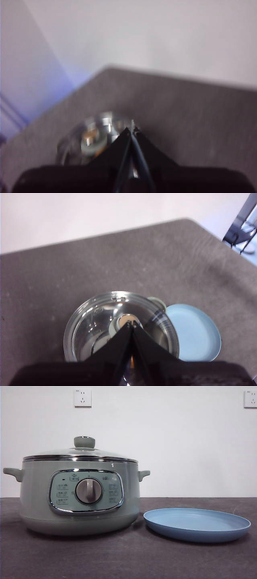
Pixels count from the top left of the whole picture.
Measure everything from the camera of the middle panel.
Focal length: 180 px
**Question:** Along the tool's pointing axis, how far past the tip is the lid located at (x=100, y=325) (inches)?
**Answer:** 11.2 in or so.

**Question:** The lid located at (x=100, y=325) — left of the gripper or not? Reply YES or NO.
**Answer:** YES

